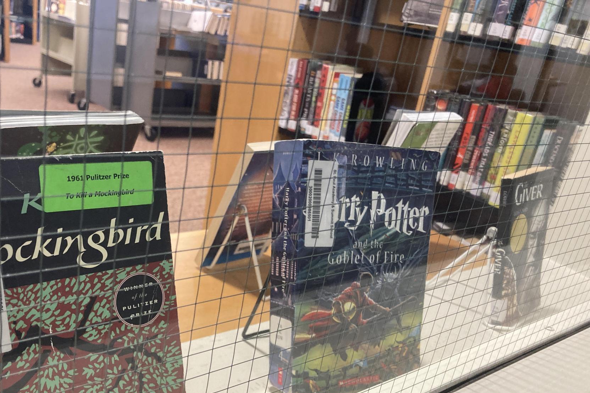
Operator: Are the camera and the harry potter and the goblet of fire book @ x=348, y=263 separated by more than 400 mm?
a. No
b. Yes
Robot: b
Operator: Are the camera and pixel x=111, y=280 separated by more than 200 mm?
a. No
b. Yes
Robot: b
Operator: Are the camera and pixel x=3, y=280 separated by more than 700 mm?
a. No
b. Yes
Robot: a
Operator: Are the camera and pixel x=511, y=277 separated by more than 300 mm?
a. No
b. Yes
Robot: b
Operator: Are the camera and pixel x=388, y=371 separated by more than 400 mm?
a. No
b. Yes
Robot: b
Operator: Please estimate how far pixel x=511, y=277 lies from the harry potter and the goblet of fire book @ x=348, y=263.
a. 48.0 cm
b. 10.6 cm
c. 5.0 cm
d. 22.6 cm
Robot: d
